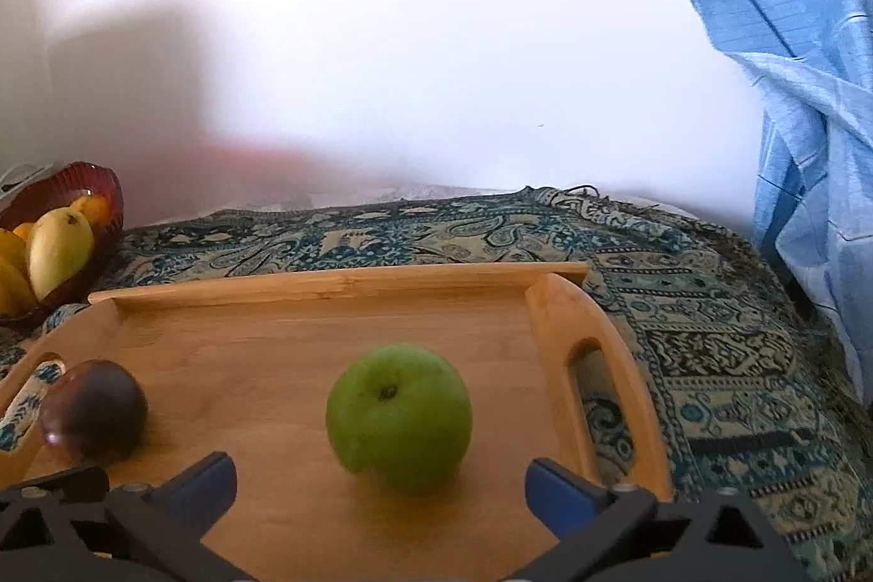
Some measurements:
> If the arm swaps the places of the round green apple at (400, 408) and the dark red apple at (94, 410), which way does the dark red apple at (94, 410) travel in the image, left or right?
right
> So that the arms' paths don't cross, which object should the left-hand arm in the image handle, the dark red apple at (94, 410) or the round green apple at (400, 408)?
the dark red apple
